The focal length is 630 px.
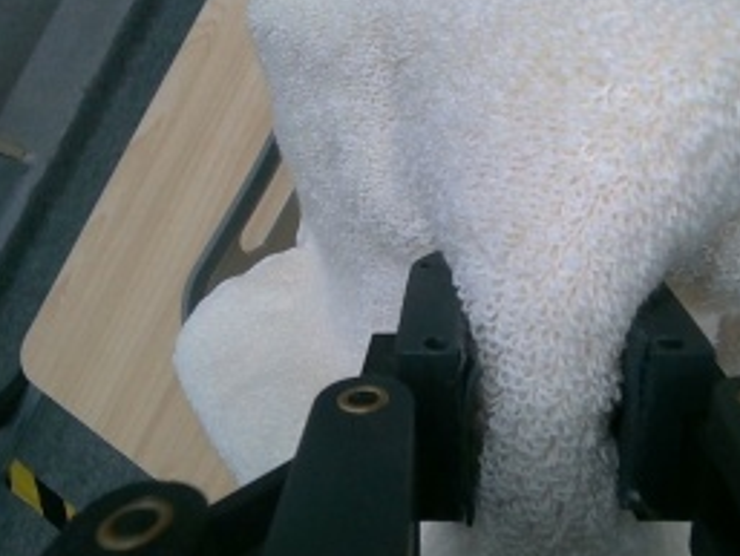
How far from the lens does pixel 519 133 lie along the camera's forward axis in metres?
0.082

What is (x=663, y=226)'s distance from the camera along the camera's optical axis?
72 mm

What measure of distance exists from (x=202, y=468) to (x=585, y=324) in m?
0.390

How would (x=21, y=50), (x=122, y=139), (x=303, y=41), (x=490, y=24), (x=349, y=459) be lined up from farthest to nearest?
1. (x=21, y=50)
2. (x=122, y=139)
3. (x=303, y=41)
4. (x=490, y=24)
5. (x=349, y=459)

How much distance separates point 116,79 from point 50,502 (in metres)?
0.829

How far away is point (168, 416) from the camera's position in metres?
0.439

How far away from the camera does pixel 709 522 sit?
6.7cm

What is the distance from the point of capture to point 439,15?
96 millimetres

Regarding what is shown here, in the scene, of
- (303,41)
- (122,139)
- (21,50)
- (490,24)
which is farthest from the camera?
(21,50)

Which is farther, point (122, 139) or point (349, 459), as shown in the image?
point (122, 139)

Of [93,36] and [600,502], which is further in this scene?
[93,36]

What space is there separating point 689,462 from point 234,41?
46.2 cm

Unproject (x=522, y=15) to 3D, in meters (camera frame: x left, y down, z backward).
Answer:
(-0.022, -0.038, -0.087)

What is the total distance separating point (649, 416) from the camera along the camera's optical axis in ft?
0.237

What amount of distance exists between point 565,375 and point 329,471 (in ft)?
0.104

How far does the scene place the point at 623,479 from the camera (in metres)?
0.078

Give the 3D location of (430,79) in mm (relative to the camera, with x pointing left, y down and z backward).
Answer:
(-10, -31, -96)

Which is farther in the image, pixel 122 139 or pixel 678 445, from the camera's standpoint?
pixel 122 139

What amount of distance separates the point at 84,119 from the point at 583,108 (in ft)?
4.807

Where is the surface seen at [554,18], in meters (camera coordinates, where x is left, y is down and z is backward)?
(-0.026, -0.036, -0.084)

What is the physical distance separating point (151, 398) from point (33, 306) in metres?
1.032

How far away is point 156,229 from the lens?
470mm

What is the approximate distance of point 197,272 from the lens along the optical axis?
337 mm
